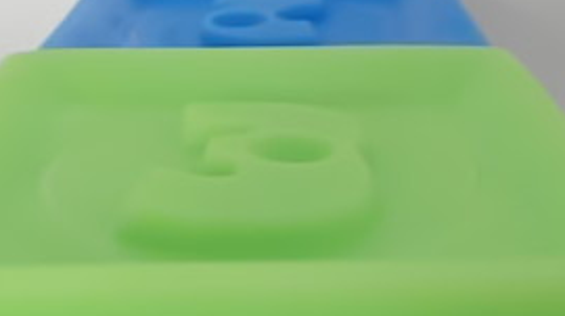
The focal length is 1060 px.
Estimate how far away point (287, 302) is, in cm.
7.2
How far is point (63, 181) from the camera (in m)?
0.09
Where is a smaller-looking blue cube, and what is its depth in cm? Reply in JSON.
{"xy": [377, 5], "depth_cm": 15.4}
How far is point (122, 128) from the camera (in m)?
0.10
